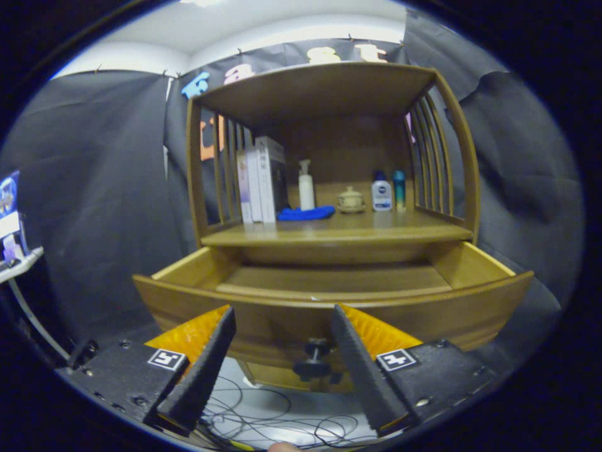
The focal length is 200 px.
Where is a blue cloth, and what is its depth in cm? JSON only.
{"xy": [322, 212], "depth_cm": 53.0}
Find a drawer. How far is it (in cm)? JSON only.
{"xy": [448, 294], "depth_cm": 12.9}
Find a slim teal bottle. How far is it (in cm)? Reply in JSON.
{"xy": [397, 177], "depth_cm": 50.8}
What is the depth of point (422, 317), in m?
0.136
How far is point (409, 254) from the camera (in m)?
0.416
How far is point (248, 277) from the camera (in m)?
0.438
